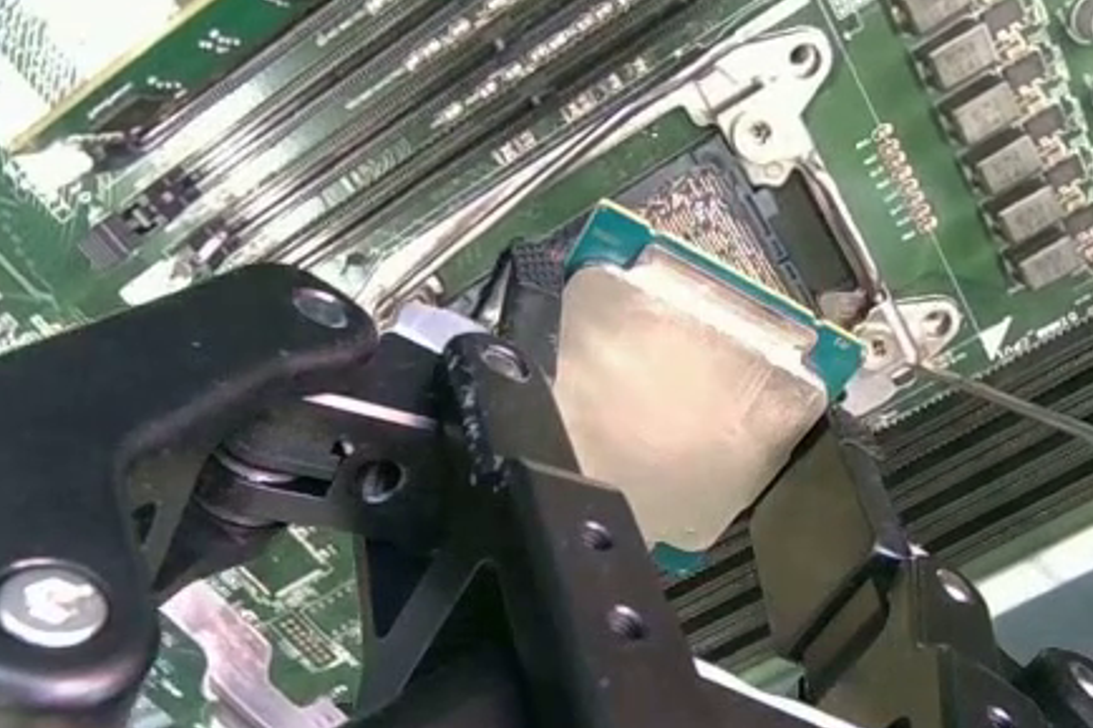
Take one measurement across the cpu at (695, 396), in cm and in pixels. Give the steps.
Physical span ≈ 4.3 cm
Edge pixels: (563, 282), (779, 468)
Span in the image = √((779 - 563)² + (468 - 282)²) = 285 px
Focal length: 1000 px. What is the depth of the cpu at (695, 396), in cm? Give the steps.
Depth = focal length · physical span / span in the image = 1000 · 4.3 / 285 = 15.1 cm
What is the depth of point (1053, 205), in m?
0.17
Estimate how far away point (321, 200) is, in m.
0.17
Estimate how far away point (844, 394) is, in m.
0.19
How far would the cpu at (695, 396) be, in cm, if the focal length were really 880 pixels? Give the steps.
Depth = focal length · physical span / span in the image = 880 · 4.3 / 285 = 13.3 cm
